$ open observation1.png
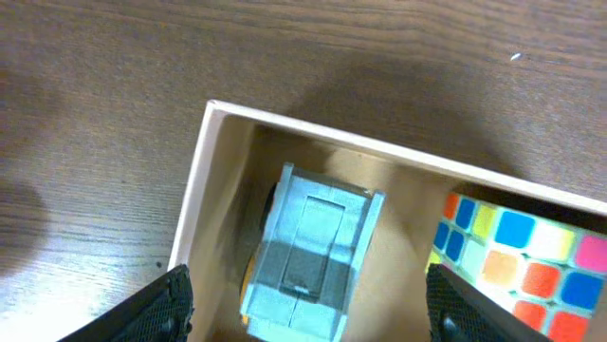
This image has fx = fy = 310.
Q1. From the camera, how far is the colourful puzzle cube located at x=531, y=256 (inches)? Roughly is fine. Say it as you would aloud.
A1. six inches

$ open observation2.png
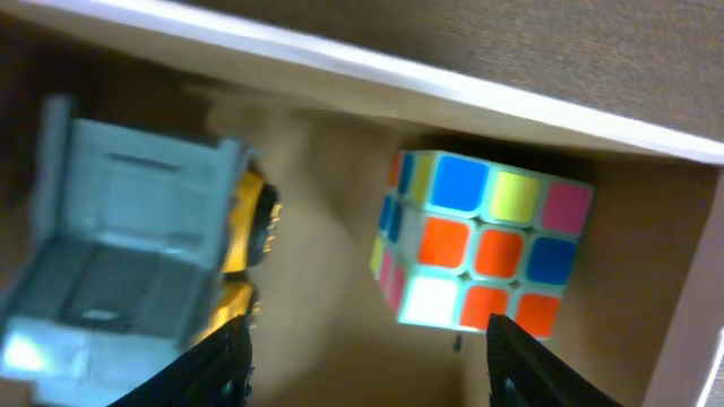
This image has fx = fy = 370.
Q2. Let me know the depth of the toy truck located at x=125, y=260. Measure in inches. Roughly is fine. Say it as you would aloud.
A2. four inches

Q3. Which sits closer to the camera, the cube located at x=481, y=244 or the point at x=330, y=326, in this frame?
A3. the cube located at x=481, y=244

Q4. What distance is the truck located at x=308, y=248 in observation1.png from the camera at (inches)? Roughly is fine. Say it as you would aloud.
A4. five inches

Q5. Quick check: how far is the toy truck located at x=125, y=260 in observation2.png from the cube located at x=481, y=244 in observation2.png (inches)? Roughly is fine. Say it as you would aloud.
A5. four inches

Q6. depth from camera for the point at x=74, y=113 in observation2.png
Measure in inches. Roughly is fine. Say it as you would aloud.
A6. four inches

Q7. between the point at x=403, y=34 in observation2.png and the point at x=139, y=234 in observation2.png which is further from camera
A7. the point at x=403, y=34 in observation2.png

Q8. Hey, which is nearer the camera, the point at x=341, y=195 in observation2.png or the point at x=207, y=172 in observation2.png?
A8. the point at x=207, y=172 in observation2.png

